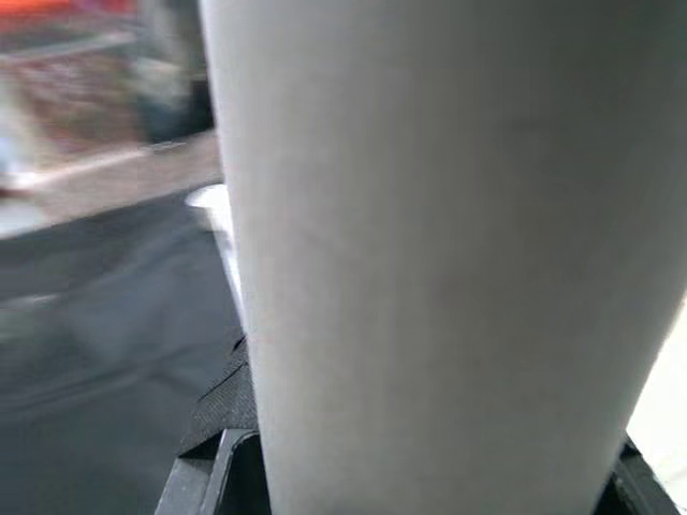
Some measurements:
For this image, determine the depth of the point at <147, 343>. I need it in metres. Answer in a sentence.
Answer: From the lens, the point at <147, 343> is about 0.407 metres away.
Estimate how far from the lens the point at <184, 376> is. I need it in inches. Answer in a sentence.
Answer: The distance between the lens and the point at <184, 376> is 14.2 inches.
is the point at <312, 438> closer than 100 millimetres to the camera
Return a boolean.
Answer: True
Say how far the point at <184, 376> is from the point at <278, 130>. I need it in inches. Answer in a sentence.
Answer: The segment joining the point at <184, 376> and the point at <278, 130> has a length of 14.2 inches.
